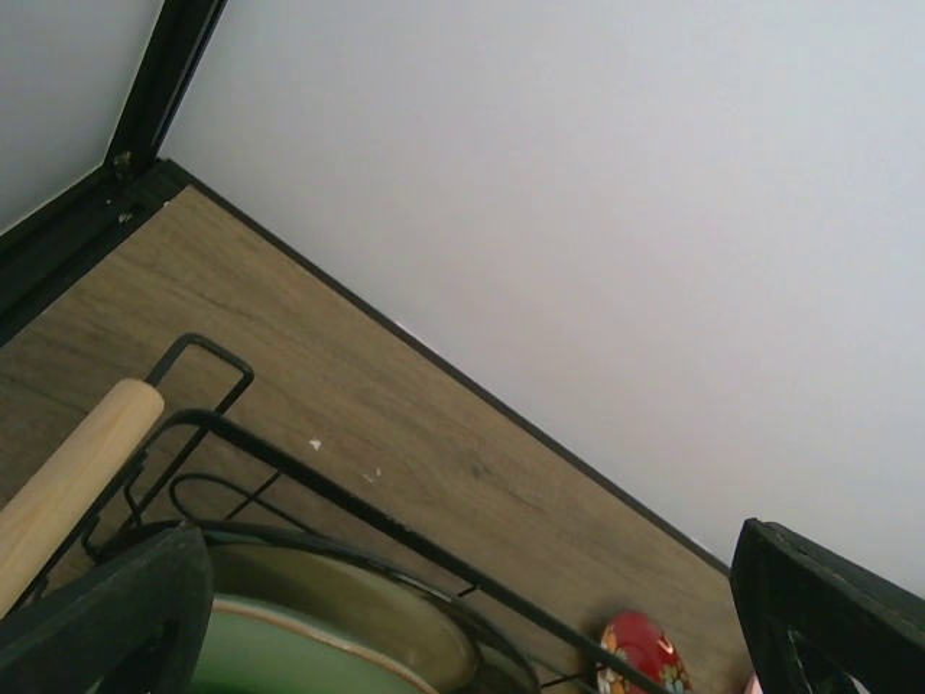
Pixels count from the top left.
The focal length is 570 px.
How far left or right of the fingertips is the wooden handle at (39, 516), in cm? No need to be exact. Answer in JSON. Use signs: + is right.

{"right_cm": -13}

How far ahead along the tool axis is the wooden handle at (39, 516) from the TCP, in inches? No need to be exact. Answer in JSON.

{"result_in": 2}

